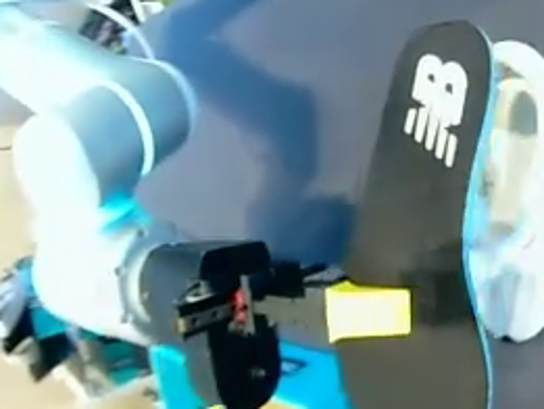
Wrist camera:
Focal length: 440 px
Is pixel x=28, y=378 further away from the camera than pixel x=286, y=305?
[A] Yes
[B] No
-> A
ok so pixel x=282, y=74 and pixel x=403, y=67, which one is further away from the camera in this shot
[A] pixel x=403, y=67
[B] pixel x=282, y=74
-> B
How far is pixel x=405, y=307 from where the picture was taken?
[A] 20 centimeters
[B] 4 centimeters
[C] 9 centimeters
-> A
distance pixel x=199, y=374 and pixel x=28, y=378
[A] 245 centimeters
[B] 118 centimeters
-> A
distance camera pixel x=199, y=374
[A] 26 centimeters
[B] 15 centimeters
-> A
